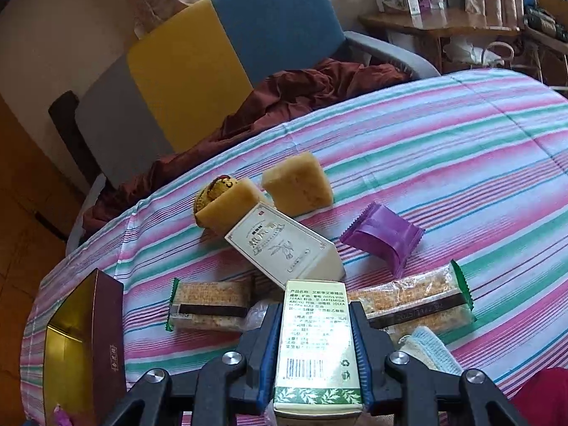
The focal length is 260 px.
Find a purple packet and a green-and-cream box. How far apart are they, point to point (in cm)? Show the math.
Purple packet: at (379, 232), depth ≈ 20.7 cm
Green-and-cream box: at (316, 393), depth ≈ 6.9 cm
Difference in the image plane ≈ 7.5 cm
Depth difference = 20.7 - 6.9 = 13.8 cm
Distance = √(difference in the image plane² + depth difference²) = √(7.5² + 13.8²) = 15.7 cm
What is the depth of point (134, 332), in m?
0.262
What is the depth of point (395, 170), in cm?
28.5
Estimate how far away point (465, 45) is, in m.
0.611
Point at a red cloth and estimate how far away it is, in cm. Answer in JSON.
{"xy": [290, 94], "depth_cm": 52.3}
